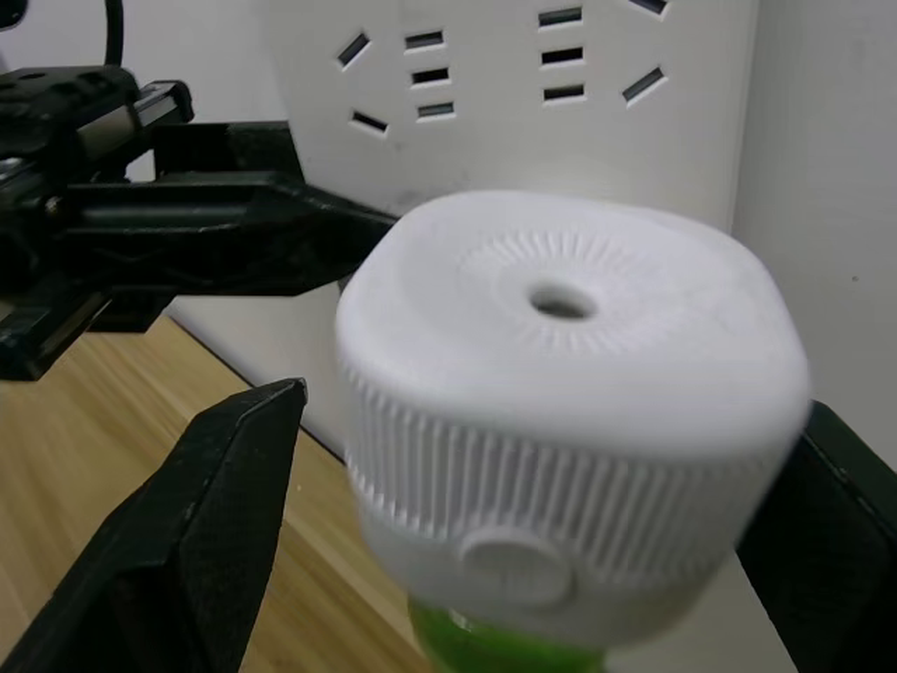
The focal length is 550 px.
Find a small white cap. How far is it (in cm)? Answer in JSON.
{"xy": [547, 454], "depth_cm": 6.3}
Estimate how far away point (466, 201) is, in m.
0.095
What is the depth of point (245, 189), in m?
0.113
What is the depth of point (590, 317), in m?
0.077
